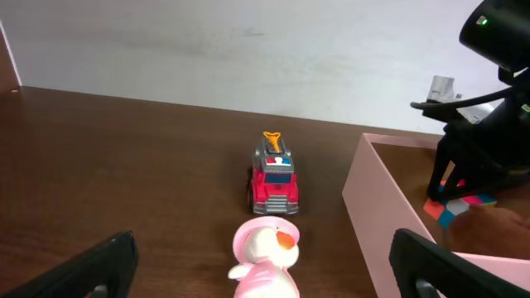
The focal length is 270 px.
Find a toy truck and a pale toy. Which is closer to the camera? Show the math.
Toy truck: pixel (273, 187), depth ≈ 31.9 cm
Pale toy: pixel (267, 235), depth ≈ 25.2 cm
Compare the depths: 25.2 < 31.9
Answer: pale toy
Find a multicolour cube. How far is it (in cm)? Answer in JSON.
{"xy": [444, 209], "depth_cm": 33.3}
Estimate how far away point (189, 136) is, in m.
0.500
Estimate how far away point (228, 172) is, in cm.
41.7
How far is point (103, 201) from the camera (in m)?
0.335
